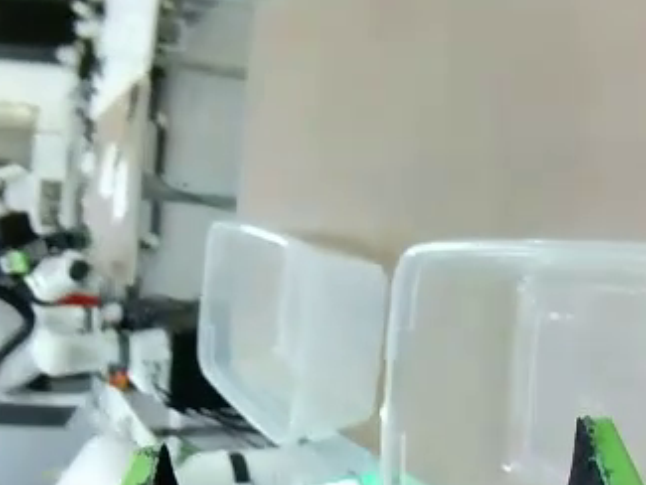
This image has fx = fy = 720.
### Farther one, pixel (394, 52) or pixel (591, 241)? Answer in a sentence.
Pixel (394, 52) is deeper.

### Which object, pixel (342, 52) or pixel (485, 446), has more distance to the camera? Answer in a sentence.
Pixel (342, 52) is further.

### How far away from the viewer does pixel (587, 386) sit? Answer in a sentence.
I'd say 473 mm.

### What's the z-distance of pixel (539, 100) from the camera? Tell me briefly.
537 mm or so.

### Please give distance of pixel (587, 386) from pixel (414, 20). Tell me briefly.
Around 413 mm, point to point.

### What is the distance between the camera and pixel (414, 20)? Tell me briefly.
Somewhere near 710 mm.

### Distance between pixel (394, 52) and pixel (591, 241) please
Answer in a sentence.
I'd say 348 mm.

